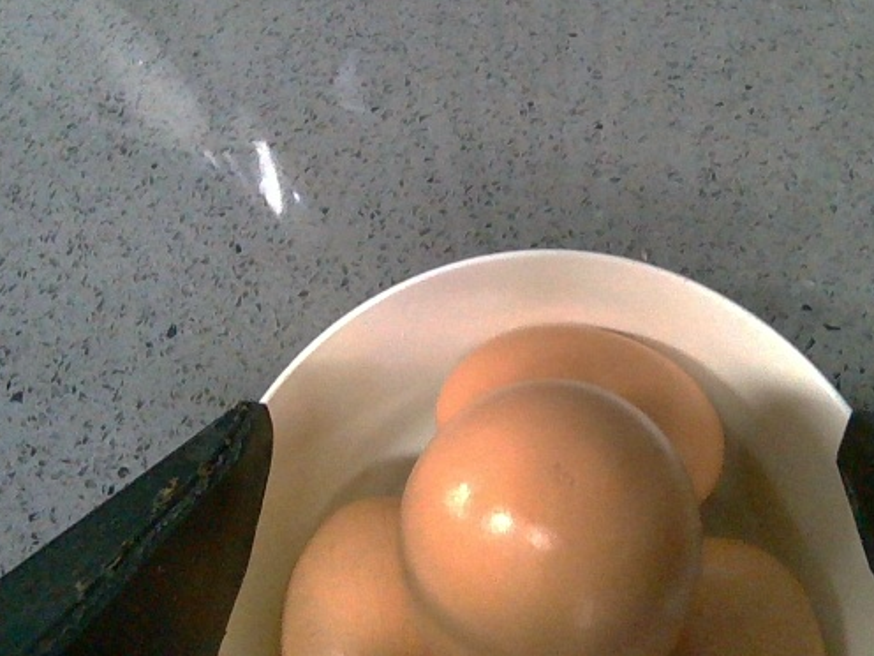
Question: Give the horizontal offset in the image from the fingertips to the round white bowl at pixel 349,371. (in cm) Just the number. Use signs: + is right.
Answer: -3.6

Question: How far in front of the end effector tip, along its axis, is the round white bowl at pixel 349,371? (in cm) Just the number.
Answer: 3.4

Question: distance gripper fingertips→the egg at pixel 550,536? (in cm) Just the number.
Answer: 1.9

